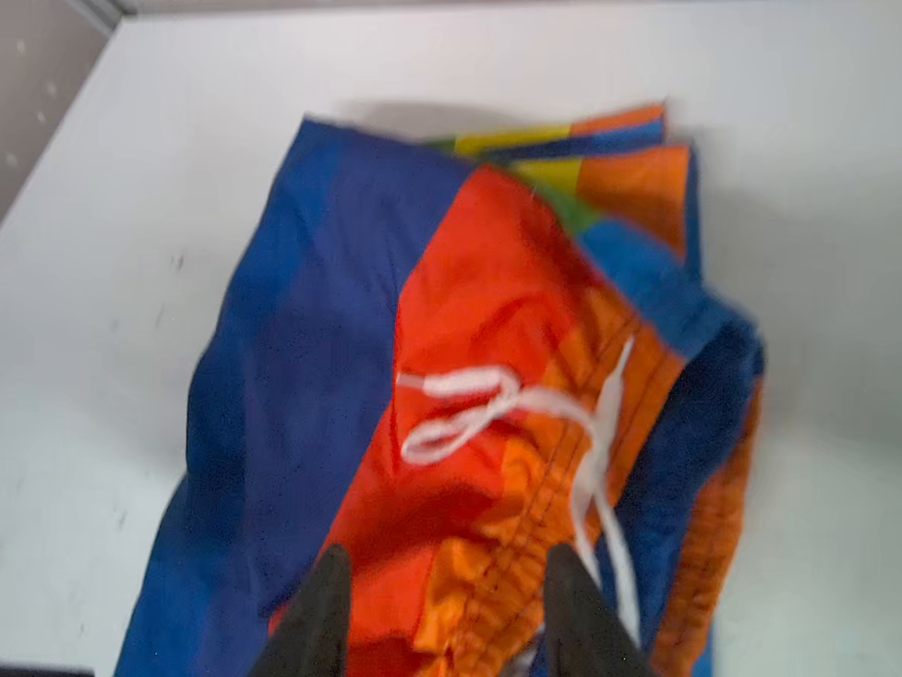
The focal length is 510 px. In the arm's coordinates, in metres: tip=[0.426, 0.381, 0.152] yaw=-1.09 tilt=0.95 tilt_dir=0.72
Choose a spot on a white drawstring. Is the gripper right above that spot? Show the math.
White drawstring: at (443, 434)
Spot straight below the gripper: (531, 552)
Gap right in the image ≈ -0.032 m
Gap up in the image ≈ 0.039 m
Image right, in the arm's axes = (cos(yaw), sin(yaw)) = (cos(-1.09), sin(-1.09)) = (0.462, -0.887)
Image up, in the arm's axes = (-sin(yaw), cos(yaw)) = (0.887, 0.462)
Move = gap right × image right + gap up × image up = -0.032 × (0.462, -0.887) + 0.039 × (0.887, 0.462) = (0.020, 0.046) m
New position = tip + move = (0.426, 0.381) + (0.020, 0.046) = (0.446, 0.427) m
Length of the move = √(0.020² + 0.046²) = 0.050 m
Lined up (within 0.02 m)? 0.050 ≥ 0.02, so no
